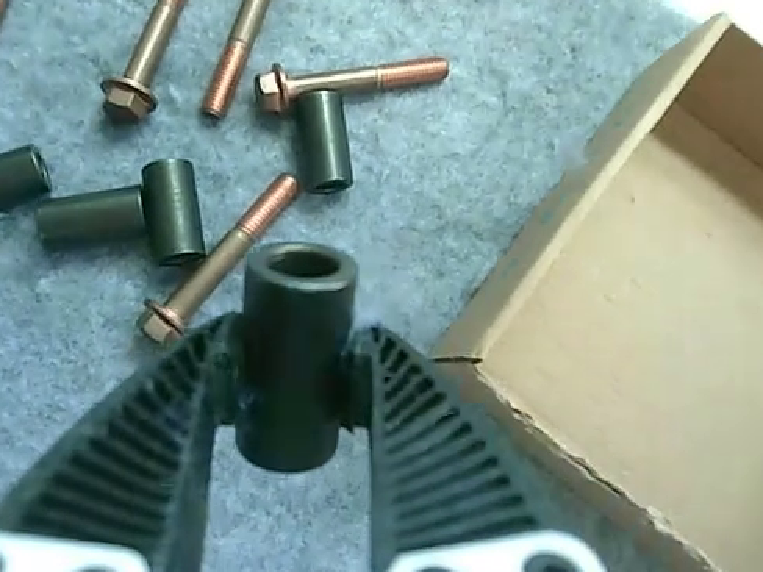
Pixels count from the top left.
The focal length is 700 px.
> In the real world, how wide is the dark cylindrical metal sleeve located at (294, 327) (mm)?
18mm
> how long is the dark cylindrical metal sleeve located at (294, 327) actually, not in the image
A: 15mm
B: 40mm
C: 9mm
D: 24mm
B
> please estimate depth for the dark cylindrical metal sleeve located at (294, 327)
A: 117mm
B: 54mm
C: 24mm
A
